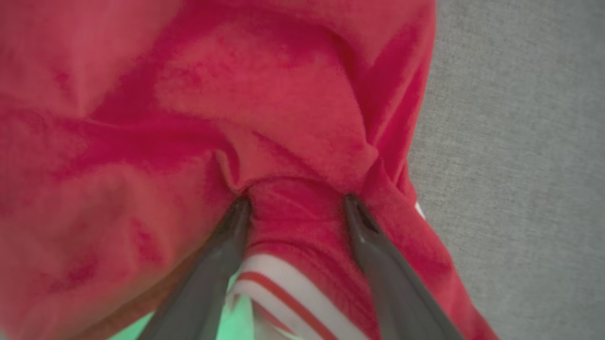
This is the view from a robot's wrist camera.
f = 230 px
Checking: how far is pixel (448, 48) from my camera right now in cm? 9.0 cm
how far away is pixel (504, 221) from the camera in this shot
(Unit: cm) 9.5 cm
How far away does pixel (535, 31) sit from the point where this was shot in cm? 9.1 cm
